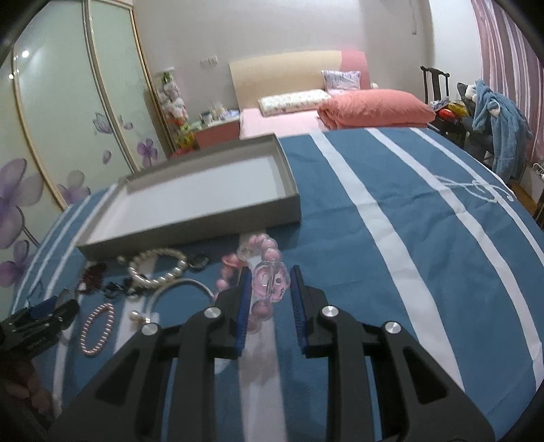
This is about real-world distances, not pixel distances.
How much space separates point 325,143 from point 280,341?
13.17 inches

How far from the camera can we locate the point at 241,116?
5.895 ft

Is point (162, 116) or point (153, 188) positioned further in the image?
point (162, 116)

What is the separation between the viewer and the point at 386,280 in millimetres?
148

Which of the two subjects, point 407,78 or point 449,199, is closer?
point 449,199

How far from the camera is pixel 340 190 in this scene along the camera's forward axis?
0.25m

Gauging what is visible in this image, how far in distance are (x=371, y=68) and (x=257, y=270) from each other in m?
2.66

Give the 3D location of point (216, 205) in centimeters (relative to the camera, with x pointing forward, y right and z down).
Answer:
(26.7, -7.1, -2.2)

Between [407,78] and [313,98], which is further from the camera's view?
[407,78]

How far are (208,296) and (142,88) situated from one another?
227.1 cm

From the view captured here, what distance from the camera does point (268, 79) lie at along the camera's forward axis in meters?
1.75

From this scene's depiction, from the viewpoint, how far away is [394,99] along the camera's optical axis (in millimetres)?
927

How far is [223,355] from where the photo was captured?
0.198ft

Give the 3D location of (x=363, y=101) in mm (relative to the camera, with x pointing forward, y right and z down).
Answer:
(962, 528, -682)

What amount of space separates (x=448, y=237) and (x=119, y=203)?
1.688 feet

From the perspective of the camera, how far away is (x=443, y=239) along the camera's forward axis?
0.16 m

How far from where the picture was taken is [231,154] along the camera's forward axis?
14.07 inches
